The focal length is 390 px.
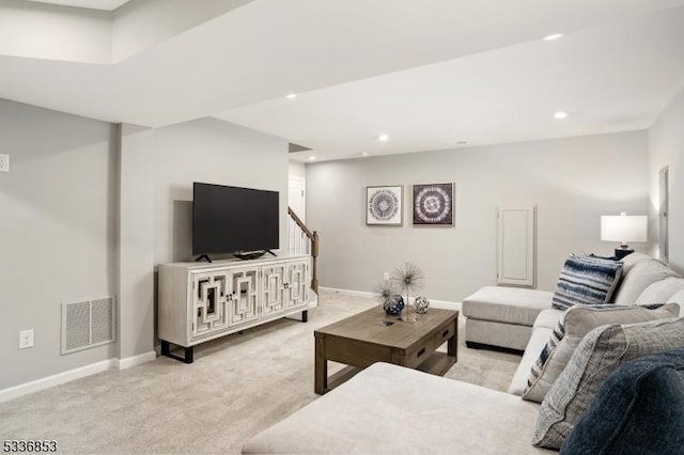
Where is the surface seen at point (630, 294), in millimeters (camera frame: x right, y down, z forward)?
(1949, 452, 2605)

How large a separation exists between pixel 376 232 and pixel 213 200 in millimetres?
3079

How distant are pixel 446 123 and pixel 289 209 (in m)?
2.31

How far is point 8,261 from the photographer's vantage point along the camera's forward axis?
2.68m

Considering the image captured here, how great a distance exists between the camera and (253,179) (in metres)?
4.63

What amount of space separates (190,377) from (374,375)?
1.91m

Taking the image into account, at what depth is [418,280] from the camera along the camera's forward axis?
18.6 ft

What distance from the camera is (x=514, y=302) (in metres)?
3.61

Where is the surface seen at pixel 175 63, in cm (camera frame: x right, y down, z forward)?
(-88, -87, 205)

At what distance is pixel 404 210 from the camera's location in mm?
6031

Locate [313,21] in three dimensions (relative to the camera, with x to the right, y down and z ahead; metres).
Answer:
(-0.12, -0.86, 1.62)

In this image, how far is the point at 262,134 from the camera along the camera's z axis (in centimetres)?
474

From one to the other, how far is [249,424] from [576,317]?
74.4 inches

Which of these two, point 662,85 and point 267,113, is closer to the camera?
point 662,85

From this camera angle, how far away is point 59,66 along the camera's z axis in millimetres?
2094

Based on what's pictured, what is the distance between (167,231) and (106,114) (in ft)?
3.87

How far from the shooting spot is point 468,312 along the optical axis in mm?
3785

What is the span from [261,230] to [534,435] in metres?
3.60

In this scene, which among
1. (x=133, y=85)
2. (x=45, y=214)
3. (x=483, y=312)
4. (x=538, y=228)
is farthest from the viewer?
(x=538, y=228)

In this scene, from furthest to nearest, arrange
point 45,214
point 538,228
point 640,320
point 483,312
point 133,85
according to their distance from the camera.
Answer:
point 538,228, point 483,312, point 45,214, point 133,85, point 640,320

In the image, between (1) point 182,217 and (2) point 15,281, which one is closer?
(2) point 15,281

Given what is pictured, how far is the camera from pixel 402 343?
2451 millimetres

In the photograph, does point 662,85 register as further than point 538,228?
No
